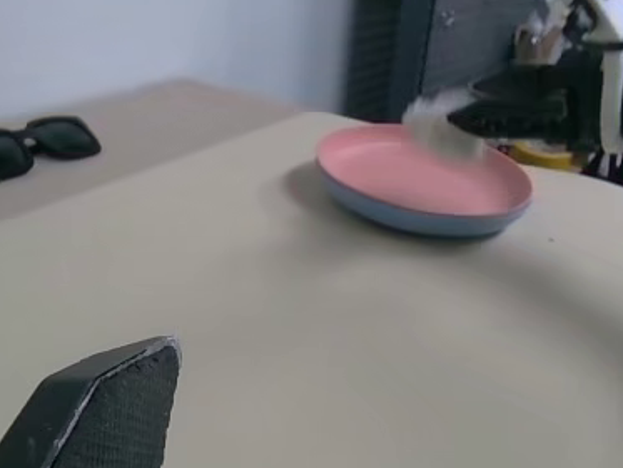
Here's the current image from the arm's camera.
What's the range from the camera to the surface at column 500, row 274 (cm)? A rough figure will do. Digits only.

46

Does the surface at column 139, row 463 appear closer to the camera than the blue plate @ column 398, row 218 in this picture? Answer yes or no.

Yes.

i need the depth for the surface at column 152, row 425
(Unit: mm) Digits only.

90

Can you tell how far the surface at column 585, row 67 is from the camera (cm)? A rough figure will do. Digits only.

40

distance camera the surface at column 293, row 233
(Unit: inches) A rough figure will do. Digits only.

19

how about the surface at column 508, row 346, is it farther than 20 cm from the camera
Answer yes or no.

Yes.

